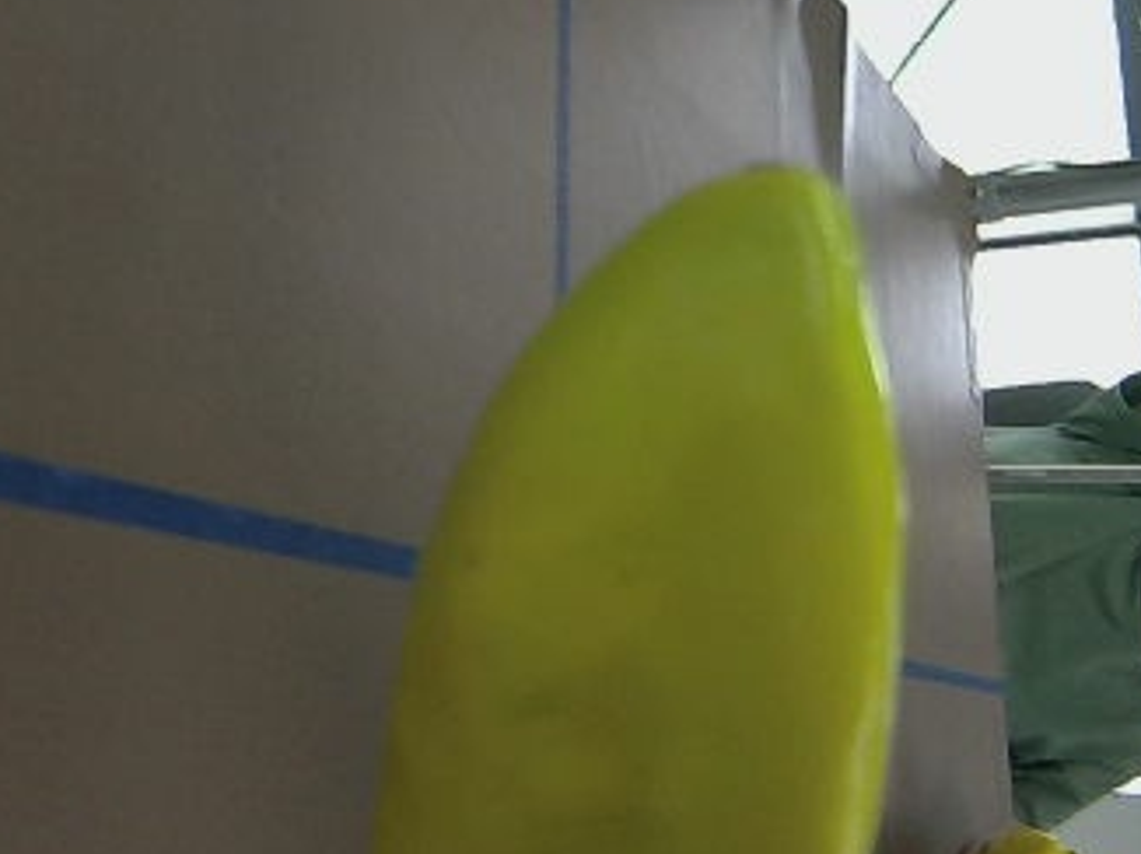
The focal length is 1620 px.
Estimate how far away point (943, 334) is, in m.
1.208
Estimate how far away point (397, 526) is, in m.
0.495
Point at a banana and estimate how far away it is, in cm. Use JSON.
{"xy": [631, 789], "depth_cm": 15.9}
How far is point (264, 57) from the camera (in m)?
0.461
